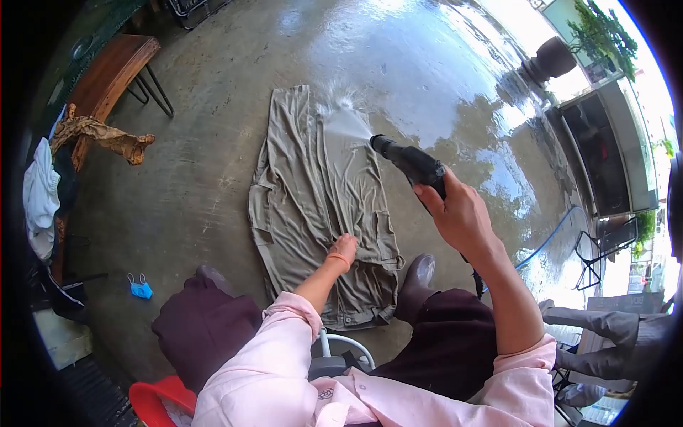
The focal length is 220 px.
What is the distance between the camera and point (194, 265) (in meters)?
0.58

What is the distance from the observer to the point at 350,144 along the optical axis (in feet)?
2.41

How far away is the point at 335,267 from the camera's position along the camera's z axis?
506 millimetres

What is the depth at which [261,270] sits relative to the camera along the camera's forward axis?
0.61 metres

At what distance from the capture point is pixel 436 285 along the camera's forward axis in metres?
0.73

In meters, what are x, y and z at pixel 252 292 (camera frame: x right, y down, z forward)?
(-0.316, 0.266, 0.610)

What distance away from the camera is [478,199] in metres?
0.24

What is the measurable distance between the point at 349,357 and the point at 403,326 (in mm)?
318

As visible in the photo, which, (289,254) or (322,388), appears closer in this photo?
(322,388)

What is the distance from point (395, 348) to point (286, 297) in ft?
1.79

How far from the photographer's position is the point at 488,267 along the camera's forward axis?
0.712 feet

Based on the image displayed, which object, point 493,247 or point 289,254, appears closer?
point 493,247

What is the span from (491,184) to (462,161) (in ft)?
0.66

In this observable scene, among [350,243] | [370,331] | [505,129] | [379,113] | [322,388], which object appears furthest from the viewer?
[505,129]

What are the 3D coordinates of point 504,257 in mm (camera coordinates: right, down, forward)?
(187, 60, 218)

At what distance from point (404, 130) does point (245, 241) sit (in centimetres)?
68.3

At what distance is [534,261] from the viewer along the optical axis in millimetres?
878

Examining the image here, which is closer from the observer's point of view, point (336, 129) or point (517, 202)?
point (336, 129)

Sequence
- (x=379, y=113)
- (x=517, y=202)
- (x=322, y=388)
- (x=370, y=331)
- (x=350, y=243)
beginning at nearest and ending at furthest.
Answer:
(x=322, y=388)
(x=350, y=243)
(x=370, y=331)
(x=379, y=113)
(x=517, y=202)

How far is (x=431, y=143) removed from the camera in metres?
0.81

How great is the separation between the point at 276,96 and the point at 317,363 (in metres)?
0.85

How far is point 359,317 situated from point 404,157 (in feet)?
1.82

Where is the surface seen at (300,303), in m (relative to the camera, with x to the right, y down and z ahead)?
(-0.085, 0.157, 0.333)
